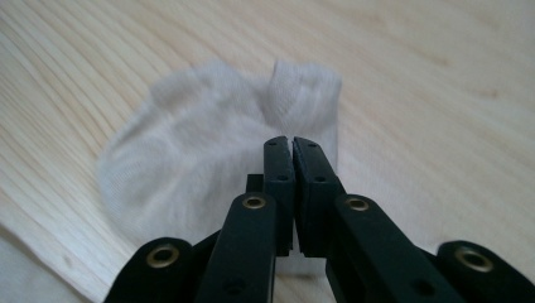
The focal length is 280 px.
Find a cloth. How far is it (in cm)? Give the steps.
Pixel: (179, 159)
Endpoints: (104, 202), (335, 75)
Apparent span = sqrt((335 - 104)^2 + (202 - 75)^2) = 264 px
Real span: about 9.7 cm
Depth = focal length * real span / apparent span = 280 * 9.7 / 264 = 10.3 cm
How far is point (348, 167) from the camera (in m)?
0.130
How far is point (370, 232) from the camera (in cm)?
6.0
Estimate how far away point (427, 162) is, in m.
0.135
